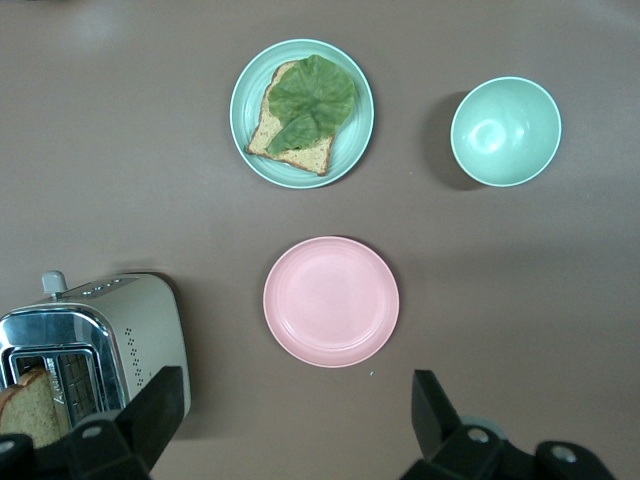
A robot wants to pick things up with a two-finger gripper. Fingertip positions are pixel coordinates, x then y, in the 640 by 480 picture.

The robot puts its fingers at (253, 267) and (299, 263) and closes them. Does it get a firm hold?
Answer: No

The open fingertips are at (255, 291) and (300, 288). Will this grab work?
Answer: Yes

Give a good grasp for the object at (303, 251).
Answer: [[259, 286], [294, 293]]

